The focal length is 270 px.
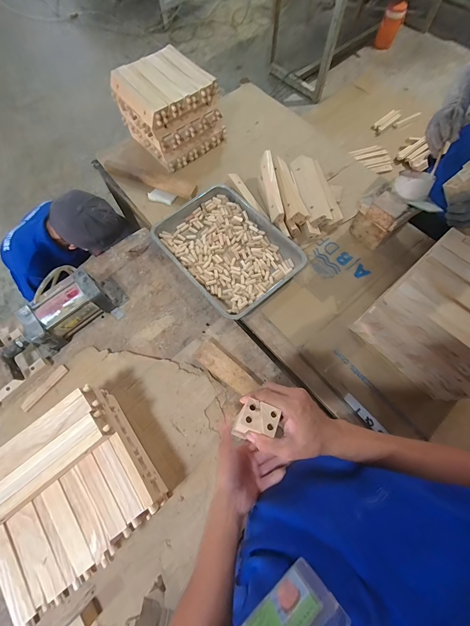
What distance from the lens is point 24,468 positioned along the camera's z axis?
1.538 feet

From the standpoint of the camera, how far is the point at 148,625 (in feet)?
1.575

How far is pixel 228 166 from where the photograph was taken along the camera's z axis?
92.7cm

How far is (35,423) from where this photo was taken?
497 millimetres

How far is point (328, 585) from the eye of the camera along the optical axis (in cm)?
22.3

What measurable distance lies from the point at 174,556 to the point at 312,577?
429 millimetres

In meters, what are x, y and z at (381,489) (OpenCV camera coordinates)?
(0.169, 0.204, 0.312)

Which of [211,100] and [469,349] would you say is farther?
[211,100]

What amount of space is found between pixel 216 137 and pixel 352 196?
514 mm

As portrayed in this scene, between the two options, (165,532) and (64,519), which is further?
(165,532)

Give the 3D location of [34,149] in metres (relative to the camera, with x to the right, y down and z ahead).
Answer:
(-1.500, -1.229, 2.028)

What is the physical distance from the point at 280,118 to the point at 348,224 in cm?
52.8

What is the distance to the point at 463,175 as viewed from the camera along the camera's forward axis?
0.595m

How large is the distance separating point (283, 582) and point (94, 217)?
0.927 meters

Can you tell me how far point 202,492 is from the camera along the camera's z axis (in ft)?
1.877

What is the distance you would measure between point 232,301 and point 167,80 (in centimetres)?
70.6

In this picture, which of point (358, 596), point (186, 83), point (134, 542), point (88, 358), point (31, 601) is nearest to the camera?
point (358, 596)

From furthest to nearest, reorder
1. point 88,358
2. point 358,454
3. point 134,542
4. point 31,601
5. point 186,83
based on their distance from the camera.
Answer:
point 186,83
point 88,358
point 134,542
point 31,601
point 358,454

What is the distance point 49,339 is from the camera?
643 mm

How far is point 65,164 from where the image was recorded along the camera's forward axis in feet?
6.722

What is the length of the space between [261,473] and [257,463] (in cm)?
1.9

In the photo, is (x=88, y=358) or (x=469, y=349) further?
(x=88, y=358)

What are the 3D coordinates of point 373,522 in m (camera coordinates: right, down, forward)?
(0.134, 0.203, 0.262)
